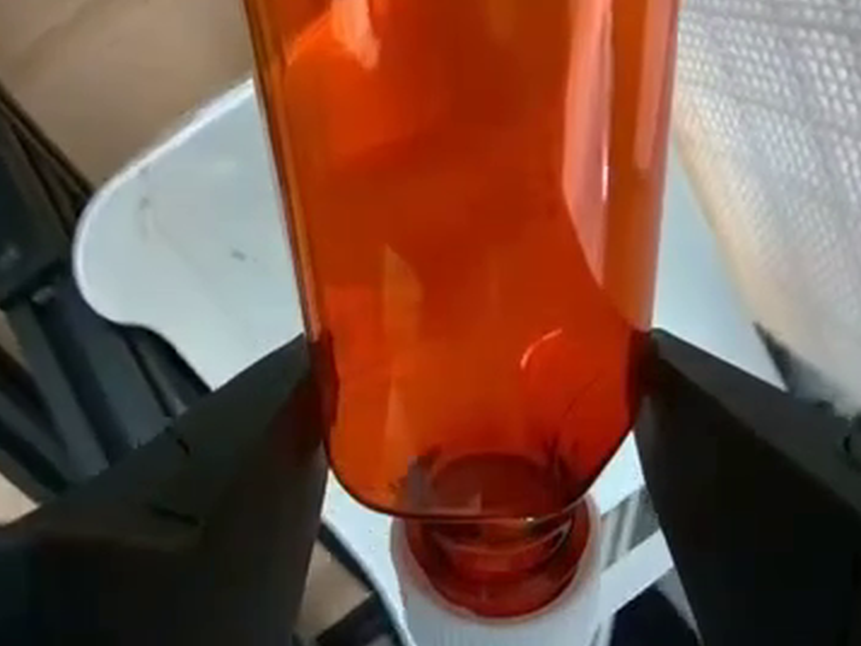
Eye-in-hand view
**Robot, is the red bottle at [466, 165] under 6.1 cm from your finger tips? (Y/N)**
Y

